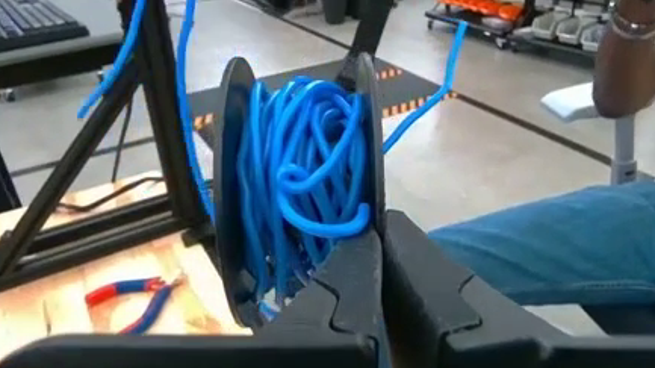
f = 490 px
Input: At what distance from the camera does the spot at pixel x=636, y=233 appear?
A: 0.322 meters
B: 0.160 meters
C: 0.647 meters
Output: C
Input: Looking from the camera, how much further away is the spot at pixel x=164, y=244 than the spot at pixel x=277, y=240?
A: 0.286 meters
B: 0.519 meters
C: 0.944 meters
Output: B
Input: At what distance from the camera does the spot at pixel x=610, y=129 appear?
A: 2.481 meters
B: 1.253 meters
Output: A
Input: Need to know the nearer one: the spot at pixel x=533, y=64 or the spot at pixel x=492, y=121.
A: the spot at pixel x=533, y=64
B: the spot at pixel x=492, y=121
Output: B
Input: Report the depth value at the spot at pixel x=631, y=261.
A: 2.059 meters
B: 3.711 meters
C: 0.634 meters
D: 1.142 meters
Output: C
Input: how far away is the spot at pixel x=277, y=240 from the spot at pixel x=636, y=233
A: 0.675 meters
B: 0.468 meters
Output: A
